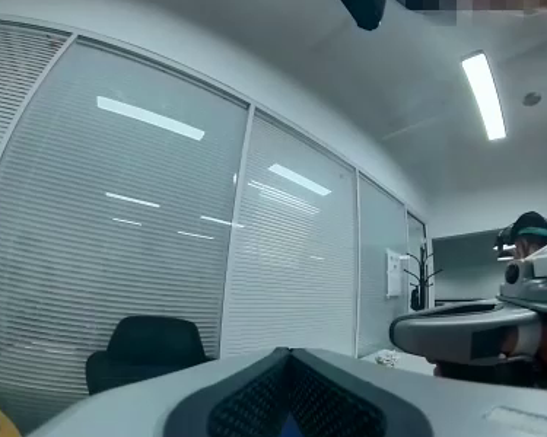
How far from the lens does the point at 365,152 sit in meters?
2.08

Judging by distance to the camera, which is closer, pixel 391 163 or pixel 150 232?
pixel 150 232

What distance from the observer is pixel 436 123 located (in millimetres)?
2189

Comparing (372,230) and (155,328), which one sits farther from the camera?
(372,230)

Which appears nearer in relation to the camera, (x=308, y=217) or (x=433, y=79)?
(x=308, y=217)

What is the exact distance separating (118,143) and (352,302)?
1716mm

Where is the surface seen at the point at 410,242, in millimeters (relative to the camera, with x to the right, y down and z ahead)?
(1712, 271, 2456)

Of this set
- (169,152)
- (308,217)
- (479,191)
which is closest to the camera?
(169,152)

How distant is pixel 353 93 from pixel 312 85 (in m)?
0.68

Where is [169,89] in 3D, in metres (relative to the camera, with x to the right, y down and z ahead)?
(-0.538, -0.682, 1.035)

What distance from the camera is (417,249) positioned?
8.590ft

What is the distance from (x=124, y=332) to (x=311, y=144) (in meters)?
1.55

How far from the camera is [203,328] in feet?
2.91

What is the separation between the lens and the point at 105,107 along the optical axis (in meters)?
0.83

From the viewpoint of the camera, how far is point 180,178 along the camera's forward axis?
985 mm

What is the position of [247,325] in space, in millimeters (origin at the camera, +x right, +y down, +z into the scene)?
(-134, 524, 999)

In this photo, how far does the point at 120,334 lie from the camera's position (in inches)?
24.09

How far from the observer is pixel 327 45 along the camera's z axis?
189.5 cm

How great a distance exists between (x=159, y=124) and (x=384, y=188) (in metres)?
2.06

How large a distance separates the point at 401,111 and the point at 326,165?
1.45 meters

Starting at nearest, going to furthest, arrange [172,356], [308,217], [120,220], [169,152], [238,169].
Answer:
1. [172,356]
2. [120,220]
3. [169,152]
4. [238,169]
5. [308,217]

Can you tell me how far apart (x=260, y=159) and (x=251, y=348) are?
1.03 m

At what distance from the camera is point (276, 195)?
1288mm
